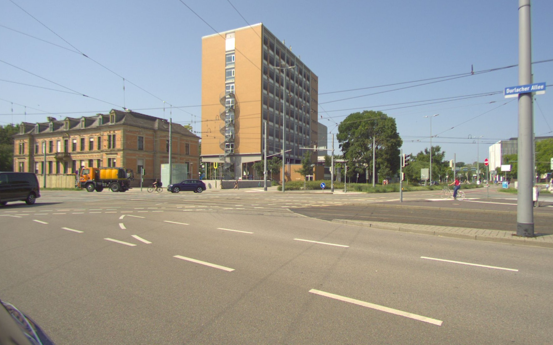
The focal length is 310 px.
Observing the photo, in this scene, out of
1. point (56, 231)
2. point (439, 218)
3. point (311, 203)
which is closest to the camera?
point (56, 231)

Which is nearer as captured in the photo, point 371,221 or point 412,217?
point 371,221

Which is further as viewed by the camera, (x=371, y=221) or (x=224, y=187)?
(x=224, y=187)

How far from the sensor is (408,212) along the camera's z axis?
51.7 feet

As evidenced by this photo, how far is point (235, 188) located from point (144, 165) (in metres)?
18.4

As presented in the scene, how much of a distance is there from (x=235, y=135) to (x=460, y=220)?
68632 millimetres

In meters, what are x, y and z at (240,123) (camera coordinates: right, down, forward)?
(-8.79, -11.71, 76.99)

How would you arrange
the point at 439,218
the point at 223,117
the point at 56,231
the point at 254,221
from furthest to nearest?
the point at 223,117
the point at 439,218
the point at 254,221
the point at 56,231

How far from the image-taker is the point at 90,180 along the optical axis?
39432mm

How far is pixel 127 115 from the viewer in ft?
194

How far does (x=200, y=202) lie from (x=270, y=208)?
710 centimetres

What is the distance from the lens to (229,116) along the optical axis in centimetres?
7836

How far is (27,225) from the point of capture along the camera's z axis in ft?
34.4

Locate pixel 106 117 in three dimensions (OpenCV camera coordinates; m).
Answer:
(-32.51, -10.23, 60.05)

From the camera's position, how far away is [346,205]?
1956 cm

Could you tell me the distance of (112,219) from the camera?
12150 millimetres

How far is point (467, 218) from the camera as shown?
13.1 m

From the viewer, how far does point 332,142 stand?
40.0 metres

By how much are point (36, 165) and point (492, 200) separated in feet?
268

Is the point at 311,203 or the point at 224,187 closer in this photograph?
the point at 311,203

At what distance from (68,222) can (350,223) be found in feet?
32.7

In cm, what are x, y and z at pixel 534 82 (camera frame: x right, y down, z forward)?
(651, -222, 785)

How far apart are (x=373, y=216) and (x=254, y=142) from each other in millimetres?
62996
